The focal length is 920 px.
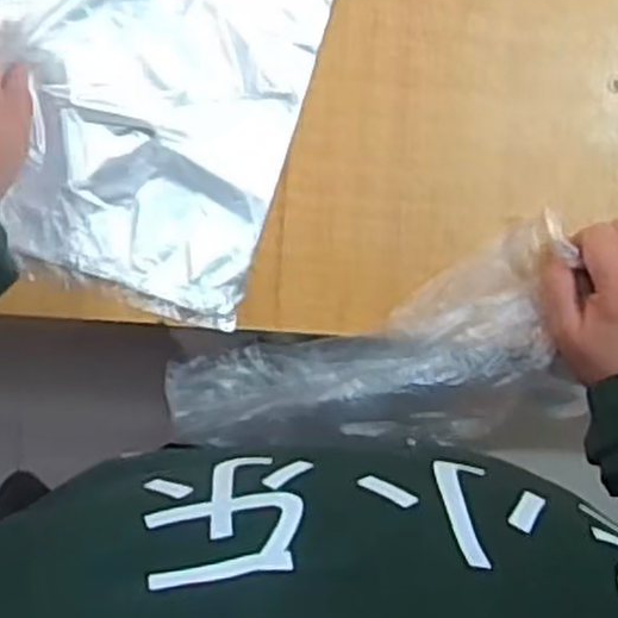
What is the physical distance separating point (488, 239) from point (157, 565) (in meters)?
0.366

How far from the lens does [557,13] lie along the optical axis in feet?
1.948

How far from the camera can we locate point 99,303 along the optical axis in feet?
1.930

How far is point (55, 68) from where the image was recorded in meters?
0.584

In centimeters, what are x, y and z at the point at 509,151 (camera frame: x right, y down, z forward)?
(13.1, -10.3, 59.5)

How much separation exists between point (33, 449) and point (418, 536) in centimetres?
123.6

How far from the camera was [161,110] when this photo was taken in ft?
1.883

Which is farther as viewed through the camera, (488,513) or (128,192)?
(128,192)

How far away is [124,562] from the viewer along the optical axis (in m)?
0.294

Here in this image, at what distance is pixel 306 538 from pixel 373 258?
1.029 feet

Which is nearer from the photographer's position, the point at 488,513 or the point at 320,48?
the point at 488,513

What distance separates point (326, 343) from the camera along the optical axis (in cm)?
61.6

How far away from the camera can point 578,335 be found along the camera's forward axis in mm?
563

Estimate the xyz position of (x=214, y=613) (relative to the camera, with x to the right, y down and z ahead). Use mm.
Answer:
(-28, 92, 276)

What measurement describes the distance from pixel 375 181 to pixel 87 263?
19.1 cm

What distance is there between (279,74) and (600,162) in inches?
8.63

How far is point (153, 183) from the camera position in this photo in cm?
58.3

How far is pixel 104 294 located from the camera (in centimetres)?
58.9

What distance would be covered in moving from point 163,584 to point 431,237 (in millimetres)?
355

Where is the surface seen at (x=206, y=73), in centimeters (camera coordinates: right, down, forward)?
(-6.4, -14.8, 58.0)

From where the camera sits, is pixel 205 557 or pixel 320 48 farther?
pixel 320 48
